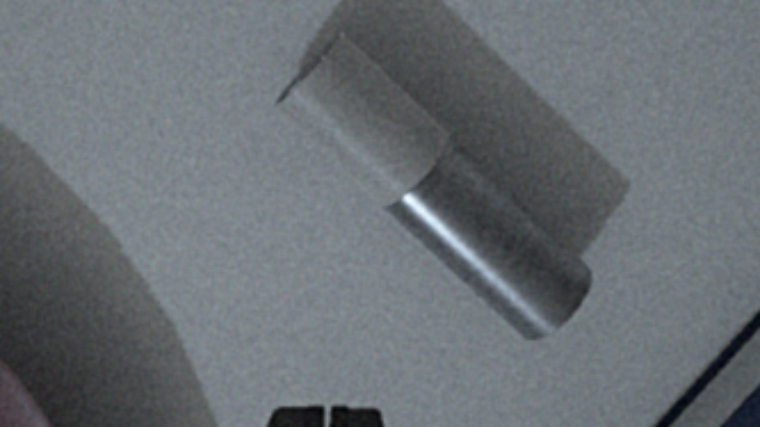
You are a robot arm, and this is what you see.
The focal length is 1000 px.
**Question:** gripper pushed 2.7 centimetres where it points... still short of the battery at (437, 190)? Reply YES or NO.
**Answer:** YES

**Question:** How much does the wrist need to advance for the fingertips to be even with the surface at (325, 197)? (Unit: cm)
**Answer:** 6.3 centimetres

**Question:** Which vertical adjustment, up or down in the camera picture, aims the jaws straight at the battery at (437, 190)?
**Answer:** up

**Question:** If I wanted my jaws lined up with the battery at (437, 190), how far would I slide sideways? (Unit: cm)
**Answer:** right by 1.7 centimetres

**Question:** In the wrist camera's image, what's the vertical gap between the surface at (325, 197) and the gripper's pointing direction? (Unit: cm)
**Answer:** up by 1.2 centimetres

